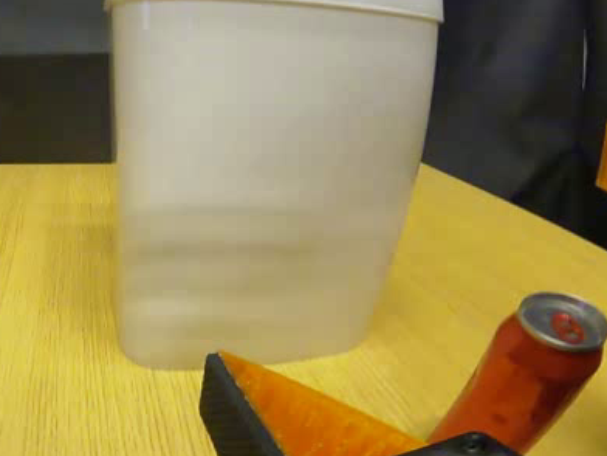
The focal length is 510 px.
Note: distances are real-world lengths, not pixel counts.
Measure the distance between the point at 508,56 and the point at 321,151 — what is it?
0.791 meters

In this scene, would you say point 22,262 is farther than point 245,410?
Yes

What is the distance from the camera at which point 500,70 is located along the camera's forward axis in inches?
34.03

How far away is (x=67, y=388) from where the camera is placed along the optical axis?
251mm

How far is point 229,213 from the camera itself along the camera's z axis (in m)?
0.249

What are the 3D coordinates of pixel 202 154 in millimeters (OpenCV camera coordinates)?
(-48, -40, 229)

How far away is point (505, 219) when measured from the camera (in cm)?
64.5

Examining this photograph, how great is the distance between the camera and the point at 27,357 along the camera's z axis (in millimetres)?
264

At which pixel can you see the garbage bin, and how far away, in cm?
[271,140], 23.7 cm

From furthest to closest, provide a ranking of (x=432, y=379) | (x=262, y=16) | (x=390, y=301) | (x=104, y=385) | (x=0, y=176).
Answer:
1. (x=0, y=176)
2. (x=390, y=301)
3. (x=432, y=379)
4. (x=104, y=385)
5. (x=262, y=16)

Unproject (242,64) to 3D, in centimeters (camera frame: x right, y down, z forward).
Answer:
(-2.5, -8.4, 21.4)

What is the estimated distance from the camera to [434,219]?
612 mm

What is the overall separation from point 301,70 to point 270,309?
0.153 meters

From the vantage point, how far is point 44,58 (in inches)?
22.38

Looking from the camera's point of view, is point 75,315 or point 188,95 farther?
point 75,315

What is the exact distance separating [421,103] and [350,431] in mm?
208

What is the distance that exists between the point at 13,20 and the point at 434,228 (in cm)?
64.1

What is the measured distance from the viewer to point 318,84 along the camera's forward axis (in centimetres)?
23.3
